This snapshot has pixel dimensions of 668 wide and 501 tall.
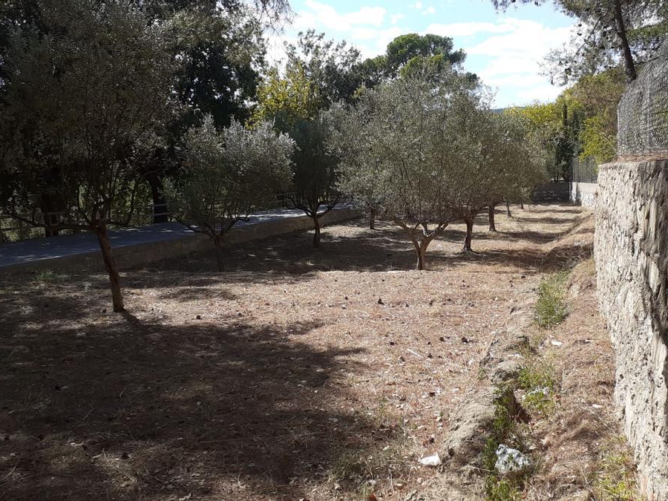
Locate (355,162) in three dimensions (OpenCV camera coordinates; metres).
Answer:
(0.71, -2.82, 18.55)

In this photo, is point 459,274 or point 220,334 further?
point 459,274

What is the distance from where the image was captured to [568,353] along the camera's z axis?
5.15 meters

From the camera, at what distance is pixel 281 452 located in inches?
174

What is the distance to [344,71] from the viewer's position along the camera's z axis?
42.8 m

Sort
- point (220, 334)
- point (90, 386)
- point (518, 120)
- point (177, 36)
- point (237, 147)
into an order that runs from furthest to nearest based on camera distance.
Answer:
1. point (518, 120)
2. point (237, 147)
3. point (177, 36)
4. point (220, 334)
5. point (90, 386)

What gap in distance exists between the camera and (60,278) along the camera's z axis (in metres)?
11.3

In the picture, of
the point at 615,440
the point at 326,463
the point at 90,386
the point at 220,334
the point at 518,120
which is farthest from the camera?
the point at 518,120

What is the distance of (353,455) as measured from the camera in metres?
4.28

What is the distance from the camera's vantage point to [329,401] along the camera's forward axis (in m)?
5.39

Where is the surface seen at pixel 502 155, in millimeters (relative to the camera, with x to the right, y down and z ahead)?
(5064, -2863, 17197)

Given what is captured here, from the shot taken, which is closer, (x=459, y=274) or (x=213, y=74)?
(x=459, y=274)

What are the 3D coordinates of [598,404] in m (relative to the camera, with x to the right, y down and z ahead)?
(1.86, 1.09, 3.96)

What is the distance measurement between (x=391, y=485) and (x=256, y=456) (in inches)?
42.4

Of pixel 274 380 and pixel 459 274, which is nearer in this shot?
pixel 274 380

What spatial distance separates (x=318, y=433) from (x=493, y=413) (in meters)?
1.41

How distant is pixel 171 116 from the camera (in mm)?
9200

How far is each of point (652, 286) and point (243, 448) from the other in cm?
310

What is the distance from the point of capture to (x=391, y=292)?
10047mm

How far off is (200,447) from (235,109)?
72.8 feet

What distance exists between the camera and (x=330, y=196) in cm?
2311

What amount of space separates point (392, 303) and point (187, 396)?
4.34 meters

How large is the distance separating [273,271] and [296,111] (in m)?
22.5
